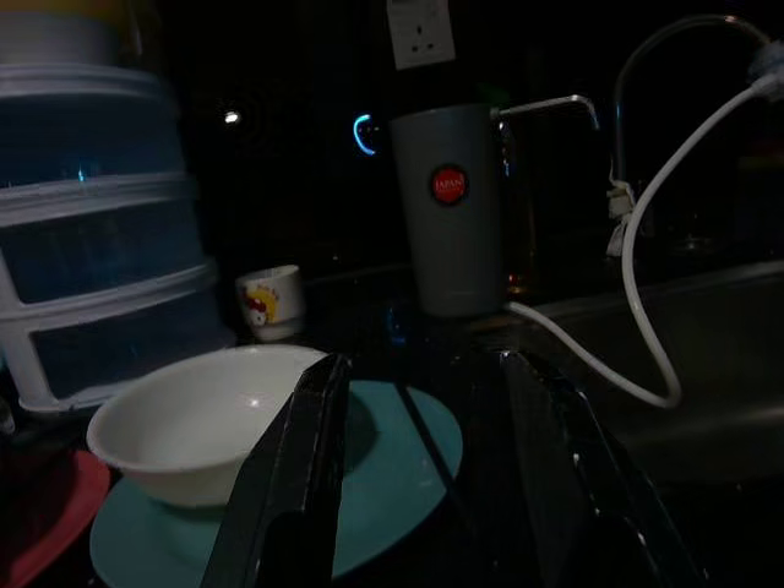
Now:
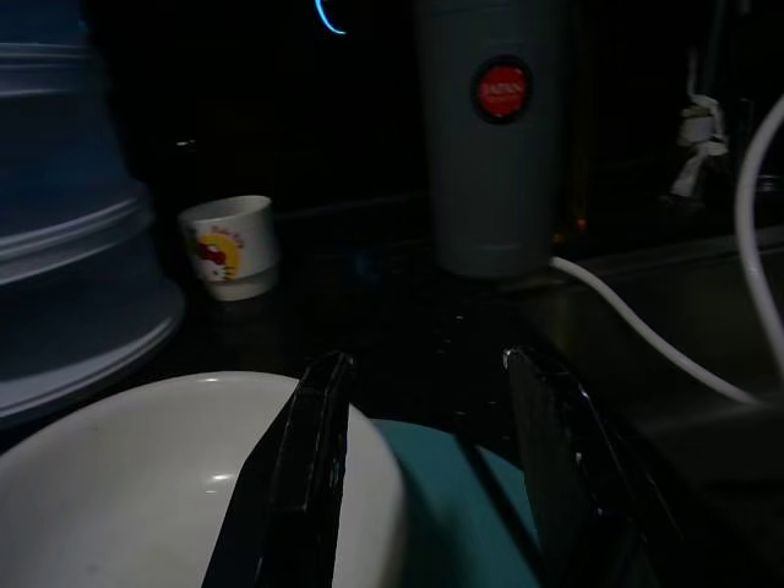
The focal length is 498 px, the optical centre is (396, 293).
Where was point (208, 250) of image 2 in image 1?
[254, 302]
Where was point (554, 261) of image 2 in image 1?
[509, 306]
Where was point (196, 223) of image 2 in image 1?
[247, 283]
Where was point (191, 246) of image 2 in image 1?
[243, 300]
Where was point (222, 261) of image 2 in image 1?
[263, 310]
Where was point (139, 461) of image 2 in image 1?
[208, 392]
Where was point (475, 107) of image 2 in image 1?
[432, 196]
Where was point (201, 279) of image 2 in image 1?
[249, 325]
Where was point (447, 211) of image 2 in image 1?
[422, 269]
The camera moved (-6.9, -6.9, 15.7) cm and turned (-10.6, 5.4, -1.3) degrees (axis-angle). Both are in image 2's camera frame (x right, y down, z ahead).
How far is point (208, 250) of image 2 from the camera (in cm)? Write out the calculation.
Match in image 1: (254, 302)
Lens distortion: small
With the camera's turn undone = (254, 302) rotated by (10.6, -5.4, 1.3) degrees = (200, 204)
Disparity in y = 204 - 250 = -46 px
Pixels from centre = 204 - 293 = -89 px
Depth = (focal length * move down - pixels from centre * move ahead) / disparity = (498 * (-6.9) - (-89) * 15.7) / (-46) = (-3436.2 - (-1397.3)) / (-46) = -2038.9 / (-46) = 44.3 cm
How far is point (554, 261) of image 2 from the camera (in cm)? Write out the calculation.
Match in image 1: (509, 306)
Lens distortion: small
With the camera's turn undone = (509, 306) rotated by (10.6, -5.4, 1.3) degrees = (462, 216)
Disparity in x = 462 - 554 = -92 px
Pixels from centre = 462 - 396 = 66 px
Depth = (focal length * move right - pixels from centre * move ahead) / disparity = (498 * (-6.9) - 66 * 15.7) / (-92) = (-3436.2 - 1036.2) / (-92) = -4472.4 / (-92) = 48.6 cm
